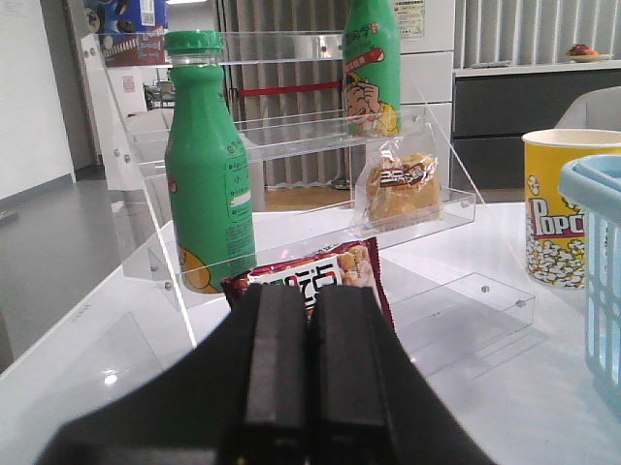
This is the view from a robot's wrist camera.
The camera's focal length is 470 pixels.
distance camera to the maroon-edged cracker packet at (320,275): 38.2 cm
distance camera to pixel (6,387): 45.0 cm
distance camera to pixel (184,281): 38.6 cm
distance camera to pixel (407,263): 67.3 cm
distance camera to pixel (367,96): 53.1 cm
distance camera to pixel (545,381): 41.6 cm
